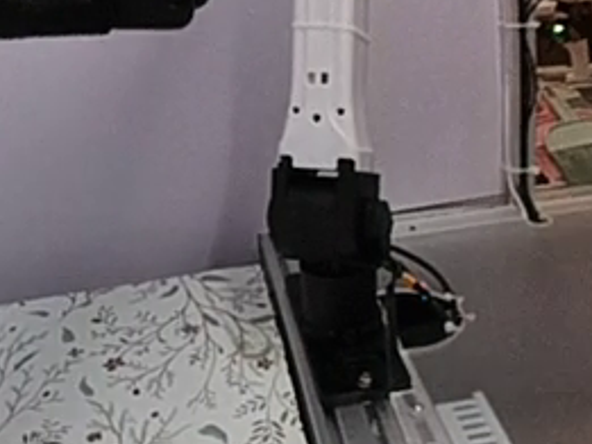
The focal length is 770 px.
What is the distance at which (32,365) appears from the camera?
638 millimetres

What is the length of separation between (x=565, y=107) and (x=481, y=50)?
0.27 m

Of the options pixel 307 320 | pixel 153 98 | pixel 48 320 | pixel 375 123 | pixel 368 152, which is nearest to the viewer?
pixel 368 152

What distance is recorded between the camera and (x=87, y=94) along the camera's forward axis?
2.454 feet

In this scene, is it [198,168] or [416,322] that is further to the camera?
[198,168]

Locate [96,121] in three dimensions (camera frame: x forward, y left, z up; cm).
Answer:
(76.0, 19.9, 10.4)

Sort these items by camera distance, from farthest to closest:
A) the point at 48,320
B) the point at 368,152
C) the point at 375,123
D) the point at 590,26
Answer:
the point at 590,26 → the point at 375,123 → the point at 48,320 → the point at 368,152

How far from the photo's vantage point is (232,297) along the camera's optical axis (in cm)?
72.2

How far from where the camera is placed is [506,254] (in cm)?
74.9

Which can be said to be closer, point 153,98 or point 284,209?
point 284,209

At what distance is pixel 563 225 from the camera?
2.611 ft

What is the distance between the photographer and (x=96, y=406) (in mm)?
575

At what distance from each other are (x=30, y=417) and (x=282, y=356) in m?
0.21

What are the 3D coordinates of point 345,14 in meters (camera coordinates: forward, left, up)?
(0.542, -0.038, 0.147)

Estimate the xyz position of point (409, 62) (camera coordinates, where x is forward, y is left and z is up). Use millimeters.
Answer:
(789, -119, 165)

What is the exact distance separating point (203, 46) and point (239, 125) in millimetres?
90

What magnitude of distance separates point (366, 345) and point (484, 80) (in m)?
0.36

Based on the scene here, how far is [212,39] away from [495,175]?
34.4cm

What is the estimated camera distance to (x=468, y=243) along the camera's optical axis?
775 millimetres

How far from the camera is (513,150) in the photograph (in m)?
0.83

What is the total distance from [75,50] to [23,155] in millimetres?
123

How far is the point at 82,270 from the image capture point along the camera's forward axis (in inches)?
32.09

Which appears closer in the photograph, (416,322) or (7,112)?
(416,322)
